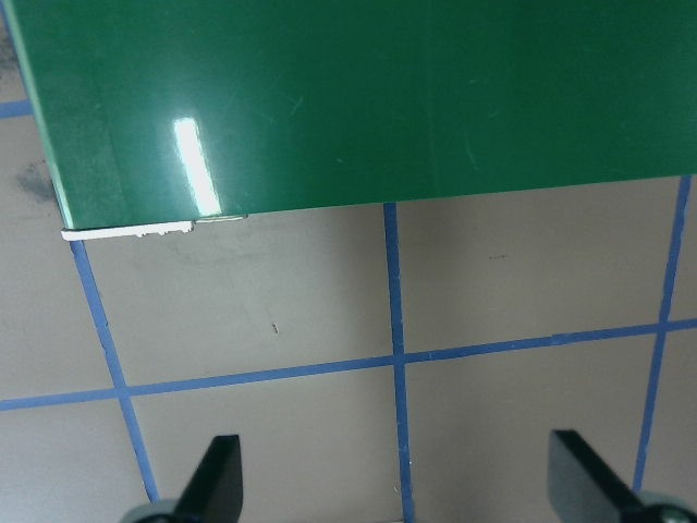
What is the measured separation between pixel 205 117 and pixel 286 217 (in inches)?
4.60

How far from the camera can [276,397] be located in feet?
1.469

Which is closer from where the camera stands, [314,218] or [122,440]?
[314,218]

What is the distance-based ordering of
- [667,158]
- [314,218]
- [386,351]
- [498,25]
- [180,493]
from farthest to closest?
[180,493]
[386,351]
[314,218]
[667,158]
[498,25]

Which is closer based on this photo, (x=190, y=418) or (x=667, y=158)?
(x=667, y=158)

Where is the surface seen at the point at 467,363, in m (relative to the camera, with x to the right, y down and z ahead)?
(0.101, 0.094, 0.451)

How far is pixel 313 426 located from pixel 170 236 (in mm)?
213

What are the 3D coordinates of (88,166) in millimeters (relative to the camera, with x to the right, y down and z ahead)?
(-157, -55, 297)

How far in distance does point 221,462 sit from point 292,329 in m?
0.299

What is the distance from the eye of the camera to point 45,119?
287 mm

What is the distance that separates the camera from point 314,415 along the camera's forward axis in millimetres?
458

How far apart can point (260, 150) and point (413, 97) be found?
0.096m

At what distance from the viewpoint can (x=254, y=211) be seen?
311 millimetres

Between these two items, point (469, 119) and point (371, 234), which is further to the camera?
point (371, 234)

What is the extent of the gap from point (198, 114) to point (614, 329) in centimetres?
38.9

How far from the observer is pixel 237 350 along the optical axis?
428 mm

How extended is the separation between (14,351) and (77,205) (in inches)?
7.47

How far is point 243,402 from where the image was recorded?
447 millimetres

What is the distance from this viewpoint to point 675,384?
47.9 centimetres

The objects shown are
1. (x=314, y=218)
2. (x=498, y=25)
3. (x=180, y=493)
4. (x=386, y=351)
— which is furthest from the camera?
(x=180, y=493)

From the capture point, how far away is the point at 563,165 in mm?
318

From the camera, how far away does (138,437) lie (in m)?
0.451

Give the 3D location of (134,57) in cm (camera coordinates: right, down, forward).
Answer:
(-12.2, -11.2, 27.9)
